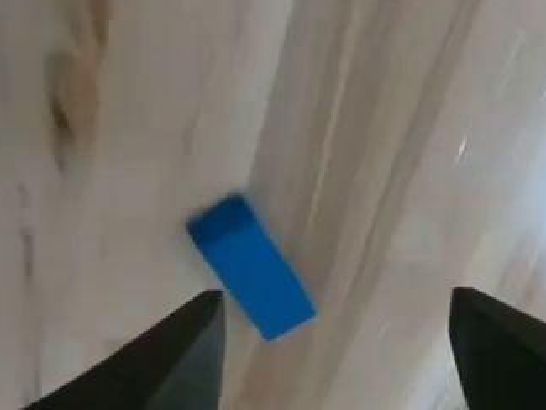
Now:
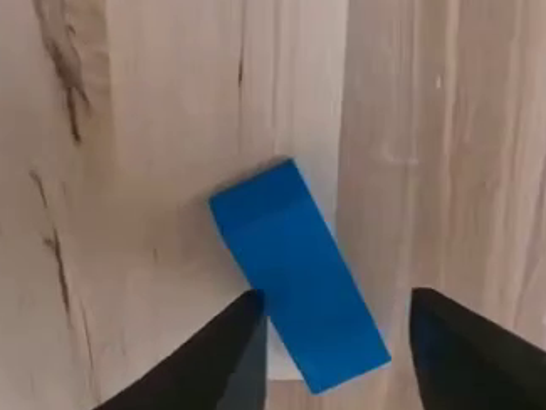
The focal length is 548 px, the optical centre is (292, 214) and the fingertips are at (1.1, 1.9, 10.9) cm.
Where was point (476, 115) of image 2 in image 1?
[339, 173]
